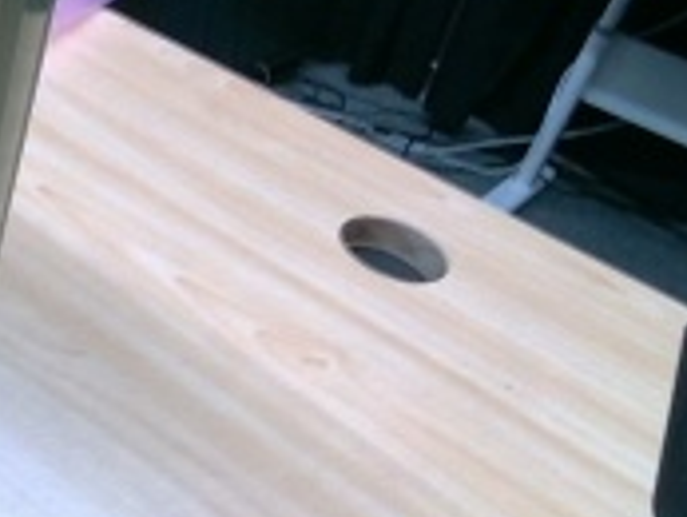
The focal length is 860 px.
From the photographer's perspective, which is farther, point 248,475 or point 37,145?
point 37,145

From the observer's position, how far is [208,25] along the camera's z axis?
66.48 inches

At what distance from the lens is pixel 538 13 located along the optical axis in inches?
82.77

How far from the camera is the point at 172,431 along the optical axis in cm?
26.2

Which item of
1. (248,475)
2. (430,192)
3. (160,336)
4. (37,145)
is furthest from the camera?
(430,192)

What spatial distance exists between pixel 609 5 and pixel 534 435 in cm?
166.4

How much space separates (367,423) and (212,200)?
13.3 cm

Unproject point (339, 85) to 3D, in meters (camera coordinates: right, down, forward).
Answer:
(-0.020, -0.436, 2.244)

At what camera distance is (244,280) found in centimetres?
33.9

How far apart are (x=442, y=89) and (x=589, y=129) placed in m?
0.343

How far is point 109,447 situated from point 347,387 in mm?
92

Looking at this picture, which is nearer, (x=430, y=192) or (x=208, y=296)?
(x=208, y=296)

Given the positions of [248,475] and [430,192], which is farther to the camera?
[430,192]

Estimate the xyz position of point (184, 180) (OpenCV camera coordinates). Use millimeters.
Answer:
(-72, -35, 387)

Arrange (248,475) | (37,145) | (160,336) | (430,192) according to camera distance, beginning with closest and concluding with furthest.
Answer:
(248,475), (160,336), (37,145), (430,192)

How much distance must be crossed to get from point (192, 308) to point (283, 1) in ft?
5.606

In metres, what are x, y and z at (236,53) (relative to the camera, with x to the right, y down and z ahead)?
(-0.233, -0.437, 1.852)

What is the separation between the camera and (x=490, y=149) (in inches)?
85.50

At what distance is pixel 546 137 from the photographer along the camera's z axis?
1978mm

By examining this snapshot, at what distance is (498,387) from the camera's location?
33.7 centimetres

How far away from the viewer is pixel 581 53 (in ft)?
6.201

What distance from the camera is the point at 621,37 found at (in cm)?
187.9

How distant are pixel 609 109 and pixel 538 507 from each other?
69.05 inches
